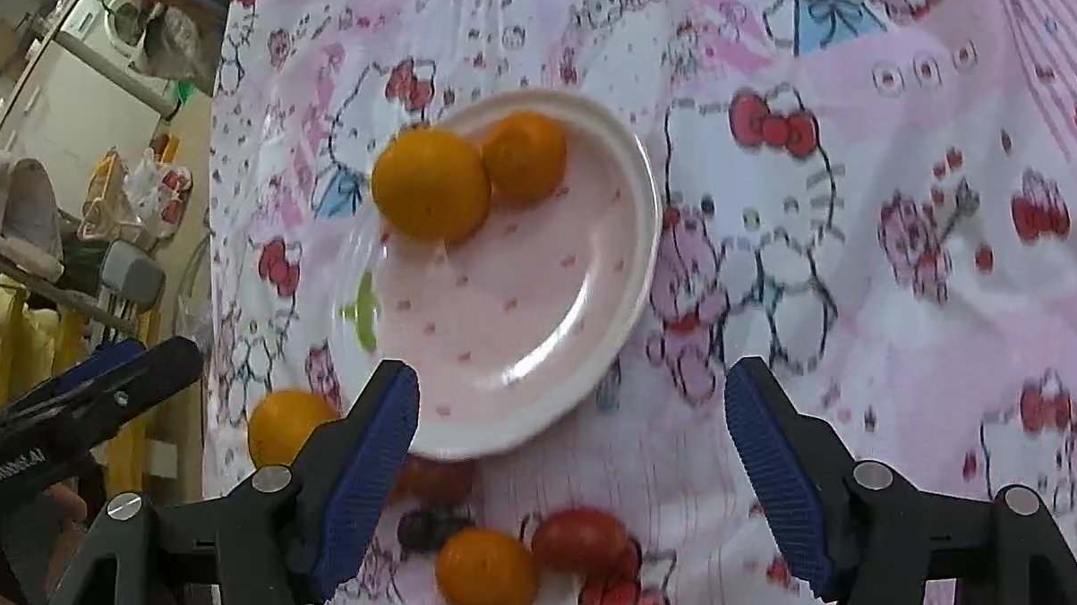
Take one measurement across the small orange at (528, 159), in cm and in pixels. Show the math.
Physical size ≈ 4.4 cm
Edges: (481, 159), (567, 159)
Size in pixels = 567 − 481 = 86 px
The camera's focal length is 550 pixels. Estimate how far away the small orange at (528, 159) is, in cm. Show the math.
Distance = focal length × physical size / size in pixels = 550 × 4.4 / 86 = 28.1 cm
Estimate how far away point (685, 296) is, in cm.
22.2
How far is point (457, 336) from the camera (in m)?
0.28
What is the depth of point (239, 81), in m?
0.47
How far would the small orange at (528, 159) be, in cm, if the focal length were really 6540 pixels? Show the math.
Distance = focal length × physical size / size in pixels = 6540 × 4.4 / 86 = 334.6 cm
